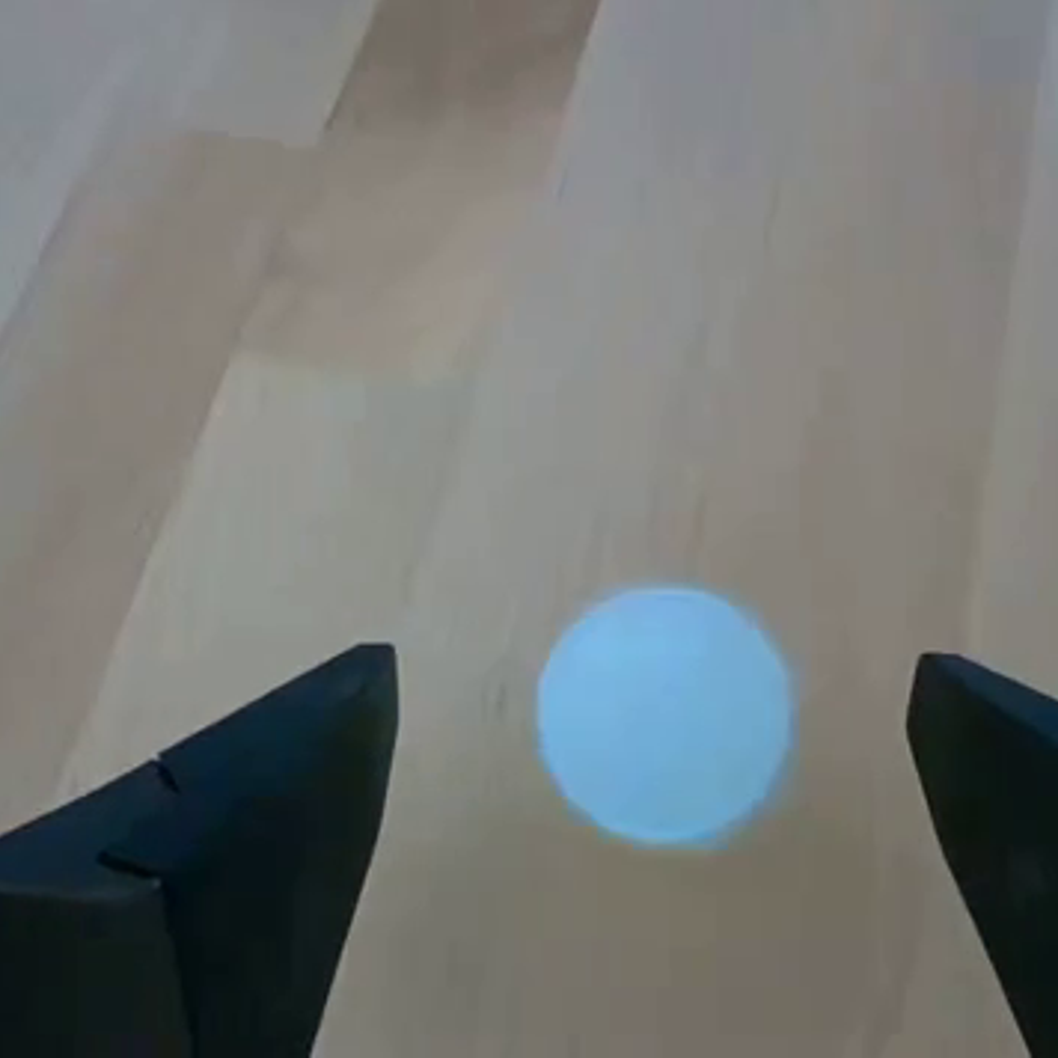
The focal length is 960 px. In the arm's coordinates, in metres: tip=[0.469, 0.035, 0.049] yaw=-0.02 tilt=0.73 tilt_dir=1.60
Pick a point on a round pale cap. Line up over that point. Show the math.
Round pale cap: pixel (667, 717)
Where the gripper would land: (659, 699)
Gap right in the picture ≈ 0.000 m
Gap up in the picture ≈ -0.004 m
Picture right, in the arm's axes = (cos(yaw), sin(yaw)) = (cos(-0.02), sin(-0.02)) = (1.000, -0.020)
Picture up, in the arm's axes = (-sin(yaw), cos(yaw)) = (0.020, 1.000)
Move = gap right × picture right + gap up × picture up = 0.000 × (1.000, -0.020) + (-0.004) × (0.020, 1.000) = (0.000, -0.004) m
New position = tip + move = (0.469, 0.035) + (0.000, -0.004) = (0.469, 0.031) m
Distance to move = √(0.000² + (-0.004)²) = 0.004 m
Lined up to begin with (within 0.02 m)? 0.004 < 0.02, so yes
